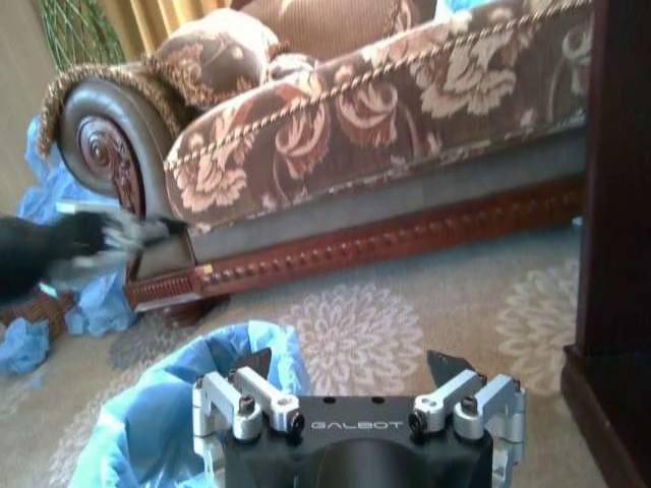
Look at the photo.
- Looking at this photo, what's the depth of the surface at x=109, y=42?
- ~203.8 centimetres.
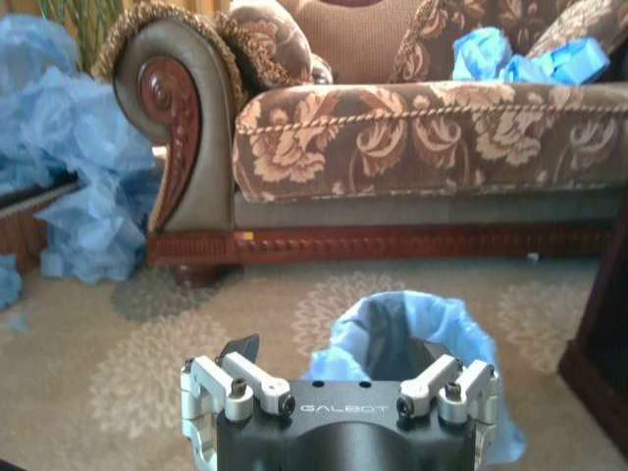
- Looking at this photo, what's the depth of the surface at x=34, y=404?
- ~71.2 centimetres.
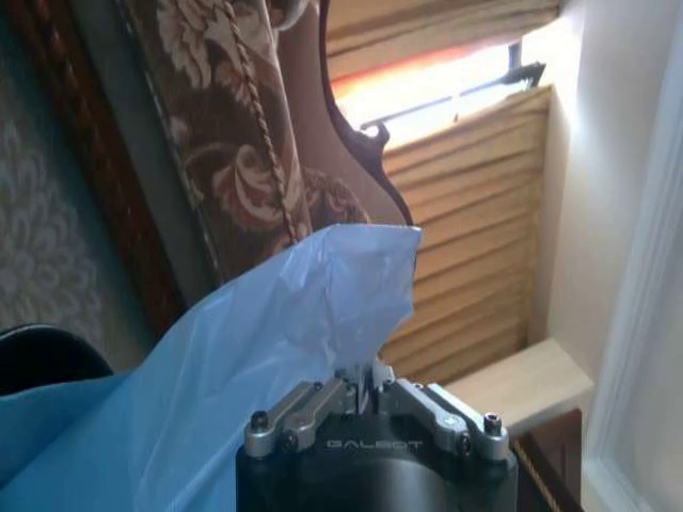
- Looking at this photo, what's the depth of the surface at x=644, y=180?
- ~196.0 centimetres.
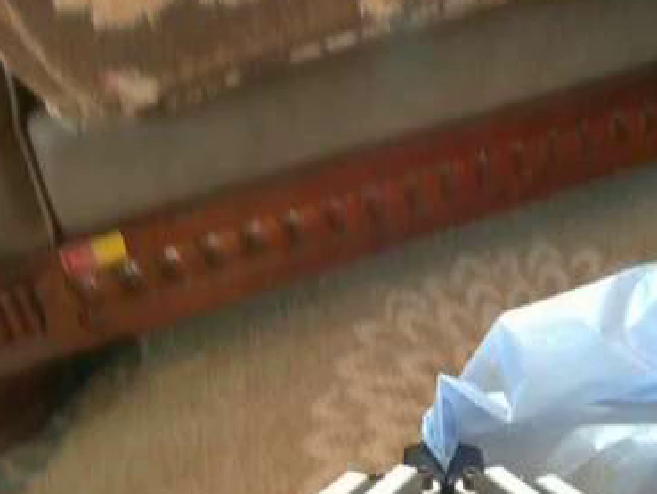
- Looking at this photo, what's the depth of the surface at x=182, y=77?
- ~46.3 centimetres.
